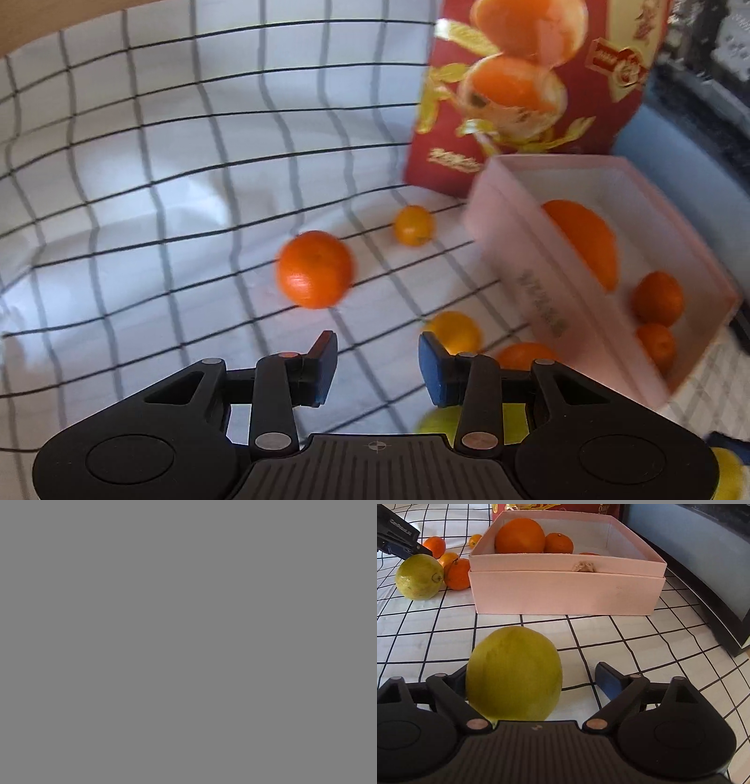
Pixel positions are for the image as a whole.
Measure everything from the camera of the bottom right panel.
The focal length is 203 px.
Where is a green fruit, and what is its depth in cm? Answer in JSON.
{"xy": [514, 674], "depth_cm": 9.4}
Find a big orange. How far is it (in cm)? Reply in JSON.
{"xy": [520, 536], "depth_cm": 25.0}
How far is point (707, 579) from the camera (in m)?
0.19
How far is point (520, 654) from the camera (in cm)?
9.7
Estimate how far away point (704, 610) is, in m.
0.20
